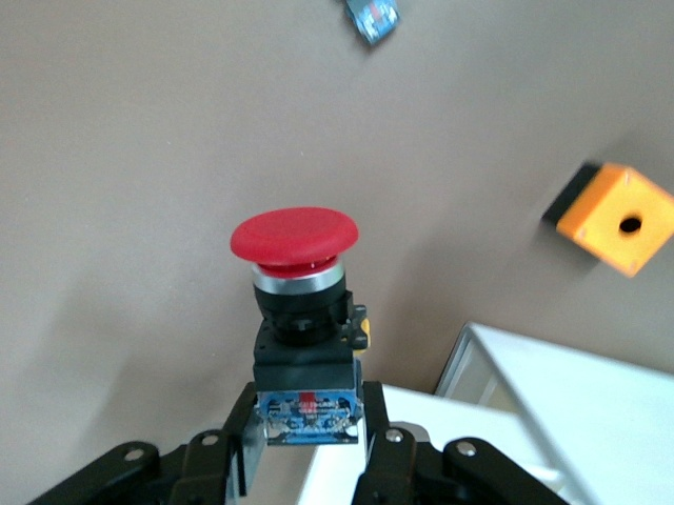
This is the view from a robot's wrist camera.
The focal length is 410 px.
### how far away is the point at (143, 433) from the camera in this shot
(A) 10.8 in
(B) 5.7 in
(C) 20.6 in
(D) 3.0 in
(C)

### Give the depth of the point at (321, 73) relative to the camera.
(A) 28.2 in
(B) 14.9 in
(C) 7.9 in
(B)

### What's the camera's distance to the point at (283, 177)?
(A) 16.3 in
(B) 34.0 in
(A)

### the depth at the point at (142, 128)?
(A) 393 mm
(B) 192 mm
(A)

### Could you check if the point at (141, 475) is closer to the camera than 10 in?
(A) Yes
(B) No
(A)

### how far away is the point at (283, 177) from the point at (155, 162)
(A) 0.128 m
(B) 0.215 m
(A)

